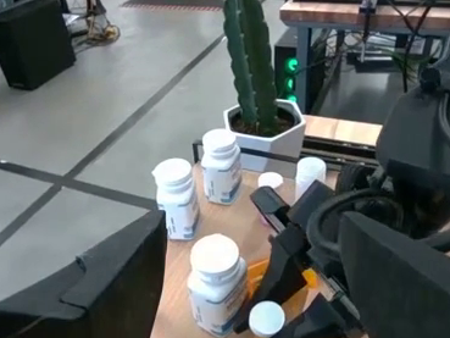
To reach the cactus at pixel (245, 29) in this image, which way should the white cap at pixel (267, 315) go vertically?
up

Can you confirm whether the white cap at pixel (267, 315) is narrower than 0.5 in? Write 1 for yes and 0 for no.
0

To get to the cactus, what vertical direction in the photo does the white bottle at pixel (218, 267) need to move in?
up

With respect to the camera, is the white bottle moved farther or closer when it's brought to the cactus?
farther

Along the camera's depth axis, is the white cap at pixel (267, 315) closer or farther than the cactus?
closer

